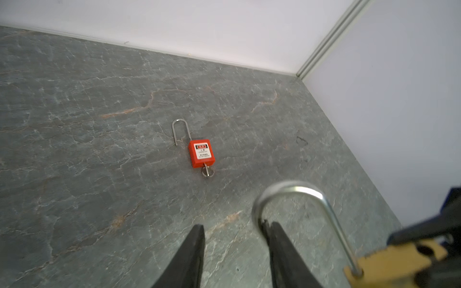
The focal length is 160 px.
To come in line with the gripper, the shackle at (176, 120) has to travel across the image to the right.
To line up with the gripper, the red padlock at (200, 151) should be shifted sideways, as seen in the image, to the right.
